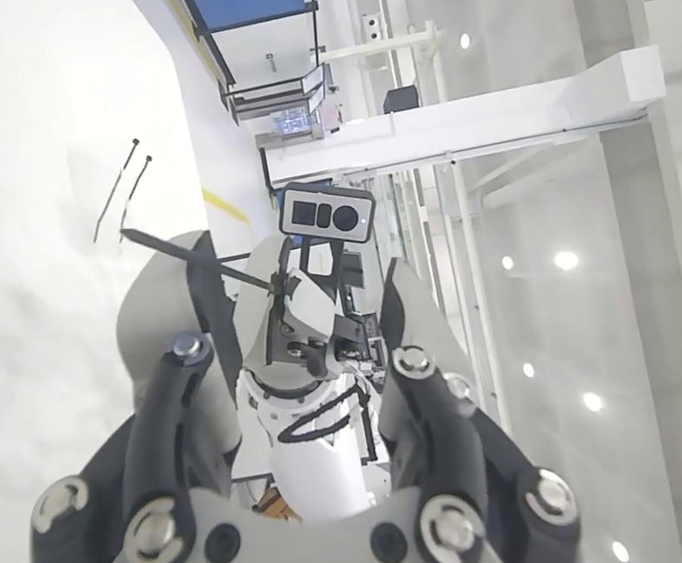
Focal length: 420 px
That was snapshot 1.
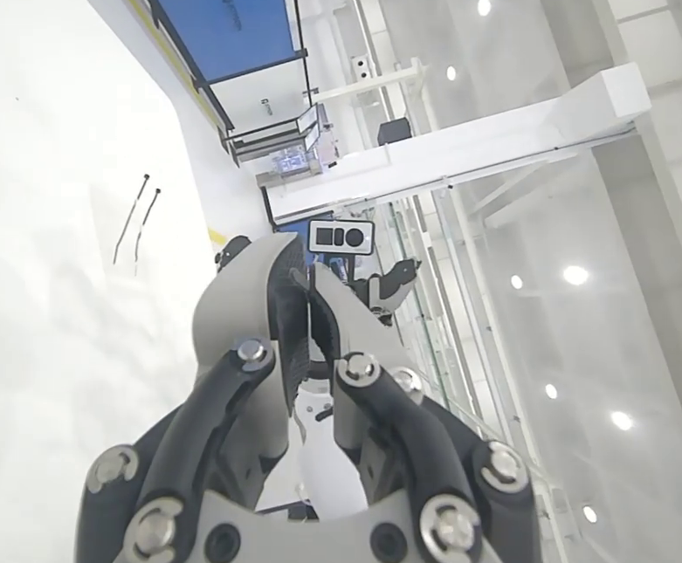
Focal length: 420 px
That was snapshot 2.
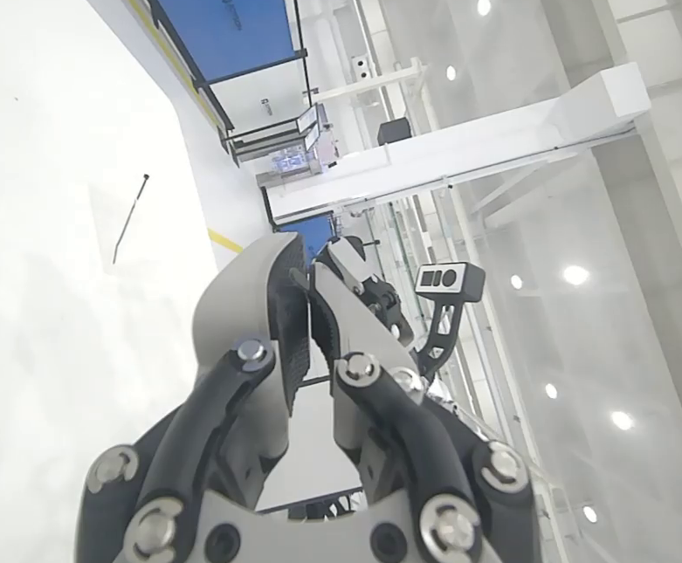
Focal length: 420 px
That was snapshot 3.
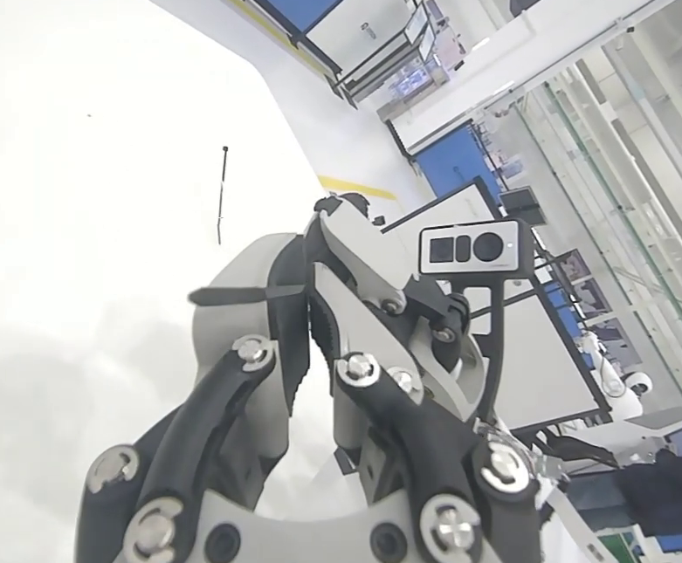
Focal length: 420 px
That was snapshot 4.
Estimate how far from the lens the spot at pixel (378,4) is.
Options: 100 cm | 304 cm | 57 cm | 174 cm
304 cm
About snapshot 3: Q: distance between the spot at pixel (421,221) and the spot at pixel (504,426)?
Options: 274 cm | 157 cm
274 cm
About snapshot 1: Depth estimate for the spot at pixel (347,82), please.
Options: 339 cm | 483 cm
483 cm
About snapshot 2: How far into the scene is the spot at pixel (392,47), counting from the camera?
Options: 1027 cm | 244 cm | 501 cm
501 cm
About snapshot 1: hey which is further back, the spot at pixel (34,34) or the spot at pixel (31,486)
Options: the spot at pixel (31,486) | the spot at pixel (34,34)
the spot at pixel (34,34)
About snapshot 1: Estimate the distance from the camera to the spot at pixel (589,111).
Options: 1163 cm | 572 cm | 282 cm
282 cm
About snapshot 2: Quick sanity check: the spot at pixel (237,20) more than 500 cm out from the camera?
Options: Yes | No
No
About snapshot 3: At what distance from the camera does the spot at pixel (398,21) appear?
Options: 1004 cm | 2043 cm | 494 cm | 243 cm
494 cm
